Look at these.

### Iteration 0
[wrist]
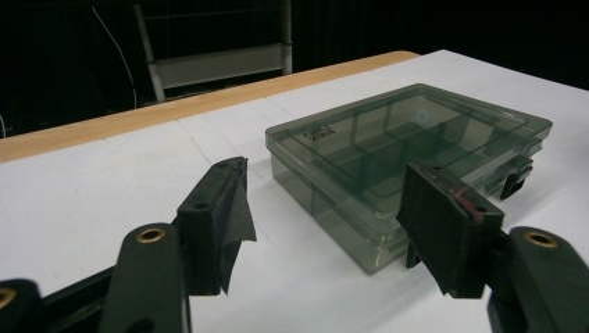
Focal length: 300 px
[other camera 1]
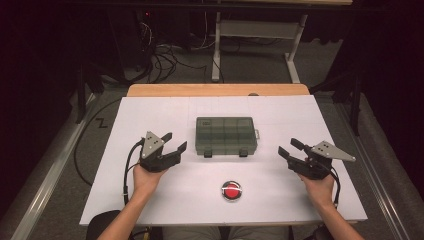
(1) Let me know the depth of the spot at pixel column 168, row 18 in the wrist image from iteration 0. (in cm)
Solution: Approximately 143.7 cm.

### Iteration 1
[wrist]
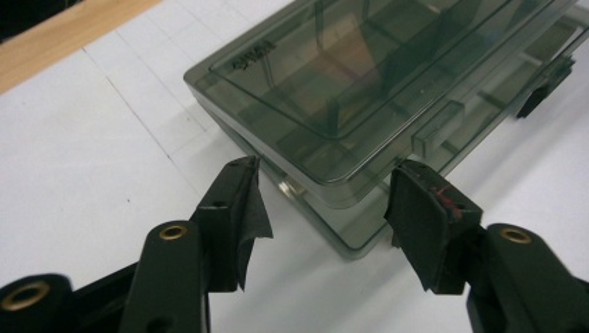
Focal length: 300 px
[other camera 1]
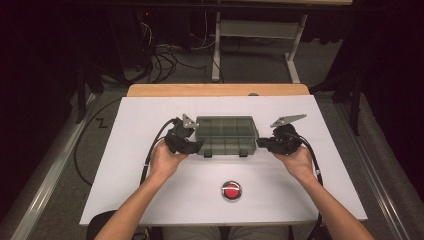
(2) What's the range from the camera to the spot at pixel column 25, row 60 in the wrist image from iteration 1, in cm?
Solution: The depth is 29.0 cm.
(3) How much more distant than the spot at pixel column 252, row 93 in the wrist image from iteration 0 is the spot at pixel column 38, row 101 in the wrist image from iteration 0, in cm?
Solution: About 89.0 cm further away.
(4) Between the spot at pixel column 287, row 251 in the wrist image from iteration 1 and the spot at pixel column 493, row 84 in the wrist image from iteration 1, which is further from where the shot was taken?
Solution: The spot at pixel column 493, row 84 in the wrist image from iteration 1 is further away.
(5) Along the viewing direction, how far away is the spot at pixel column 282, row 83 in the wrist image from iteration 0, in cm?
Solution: 49.9 cm, roughly.
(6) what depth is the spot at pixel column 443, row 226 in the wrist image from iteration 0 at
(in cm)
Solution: The depth is 7.8 cm.
